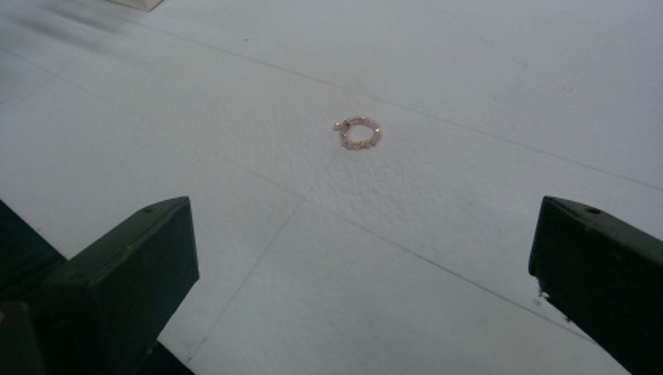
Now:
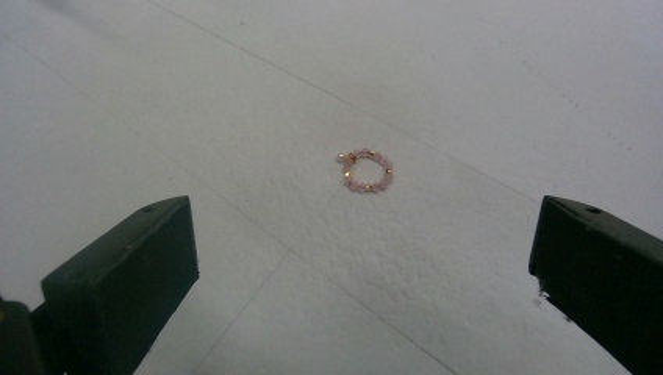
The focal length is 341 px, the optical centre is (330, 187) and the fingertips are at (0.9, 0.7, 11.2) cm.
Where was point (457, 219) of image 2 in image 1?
[436, 158]
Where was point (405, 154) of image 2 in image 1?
[389, 117]
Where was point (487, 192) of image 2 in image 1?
[458, 136]
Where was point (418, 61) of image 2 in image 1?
[393, 49]
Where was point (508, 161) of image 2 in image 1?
[474, 111]
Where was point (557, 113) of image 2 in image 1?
[511, 72]
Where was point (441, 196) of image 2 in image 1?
[422, 143]
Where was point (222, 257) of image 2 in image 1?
[248, 211]
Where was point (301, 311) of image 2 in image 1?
[316, 242]
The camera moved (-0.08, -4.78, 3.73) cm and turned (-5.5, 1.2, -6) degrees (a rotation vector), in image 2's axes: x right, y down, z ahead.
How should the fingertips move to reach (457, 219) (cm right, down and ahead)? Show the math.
In image 1: (436, 158)
Lens distortion: small
With the camera's turn undone = (436, 158) rotated by (5.5, -1.2, 6) degrees = (434, 136)
Parallax in y = 136 - 219 = -83 px
Pixels from centre = 136 - 187 = -51 px
Depth = (focal length * move down - pixels from centre * move ahead) / parallax = (341 * (-4.78) - (-51) * 3.73) / (-83) = (-1629.98 - (-190.23)) / (-83) = -1439.75 / (-83) = 17.3 cm
Right of the camera = (x - centre x) * depth / focal length = (457 - 330) * 17.3 / 341 = 6.4 cm
Down from the camera = (y - centre y) * depth / focal length = (219 - 187) * 17.3 / 341 = 1.6 cm
From the fingertips = (right, down, depth) - fingertips = (6.4, 1.6, 17.3) - (0.9, 0.7, 11.2) = (5.5, 0.9, 6.1) cm
Between the fingers? no
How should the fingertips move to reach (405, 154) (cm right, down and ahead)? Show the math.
In image 1: (389, 117)
Lens distortion: small
With the camera's turn undone = (389, 117) rotated by (5.5, -1.2, 6) degrees = (392, 89)
Parallax in y = 89 - 154 = -65 px
Pixels from centre = 89 - 187 = -98 px
Depth = (focal length * move down - pixels from centre * move ahead) / parallax = (341 * (-4.78) - (-98) * 3.73) / (-65) = (-1629.98 - (-365.54)) / (-65) = -1264.44 / (-65) = 19.5 cm
Right of the camera = (x - centre x) * depth / focal length = (405 - 330) * 19.5 / 341 = 4.3 cm
Down from the camera = (y - centre y) * depth / focal length = (154 - 187) * 19.5 / 341 = -1.9 cm
From the fingertips = (right, down, depth) - fingertips = (4.3, -1.9, 19.5) - (0.9, 0.7, 11.2) = (3.4, -2.6, 8.3) cm
Between the fingers? no
